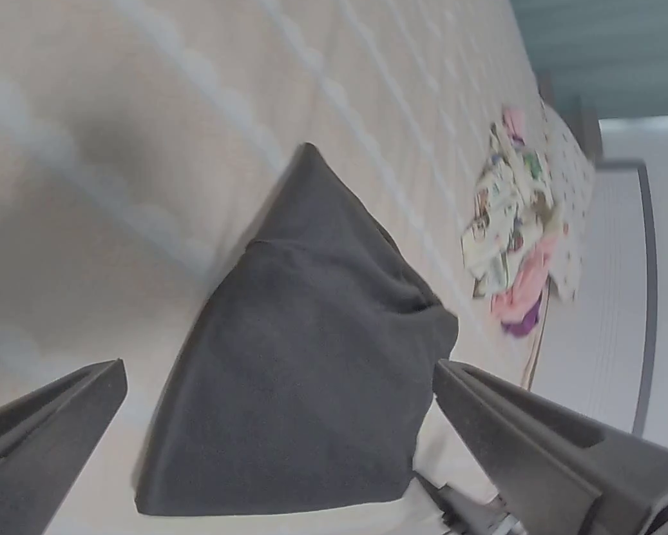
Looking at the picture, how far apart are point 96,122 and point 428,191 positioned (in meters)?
0.32

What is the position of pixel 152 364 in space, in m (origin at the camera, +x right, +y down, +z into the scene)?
(-0.085, 0.049, 0.145)

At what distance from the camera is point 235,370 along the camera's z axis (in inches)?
6.85

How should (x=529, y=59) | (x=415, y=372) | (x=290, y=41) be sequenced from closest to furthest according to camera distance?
(x=290, y=41) < (x=415, y=372) < (x=529, y=59)

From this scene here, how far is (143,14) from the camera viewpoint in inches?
4.34

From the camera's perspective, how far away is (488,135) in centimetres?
53.6

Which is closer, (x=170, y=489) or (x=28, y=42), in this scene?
(x=28, y=42)

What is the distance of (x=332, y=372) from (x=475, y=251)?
1.041ft

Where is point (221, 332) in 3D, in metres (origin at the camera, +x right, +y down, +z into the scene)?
(-0.056, 0.034, 0.164)

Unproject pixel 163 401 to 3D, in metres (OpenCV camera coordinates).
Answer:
(-0.080, 0.068, 0.147)

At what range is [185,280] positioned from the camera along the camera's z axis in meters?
0.15

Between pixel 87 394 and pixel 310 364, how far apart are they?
0.522 feet

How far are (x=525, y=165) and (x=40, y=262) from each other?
63.5 centimetres

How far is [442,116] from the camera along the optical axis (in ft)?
1.21

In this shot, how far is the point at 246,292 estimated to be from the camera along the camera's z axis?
171mm

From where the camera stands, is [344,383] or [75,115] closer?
[75,115]

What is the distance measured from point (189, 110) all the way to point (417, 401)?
34.4 centimetres

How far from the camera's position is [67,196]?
105mm

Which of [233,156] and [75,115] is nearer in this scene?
[75,115]

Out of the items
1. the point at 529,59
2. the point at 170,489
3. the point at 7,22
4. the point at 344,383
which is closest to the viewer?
the point at 7,22

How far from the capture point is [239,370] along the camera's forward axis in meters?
0.18

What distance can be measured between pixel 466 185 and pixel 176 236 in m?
0.41

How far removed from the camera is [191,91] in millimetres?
139
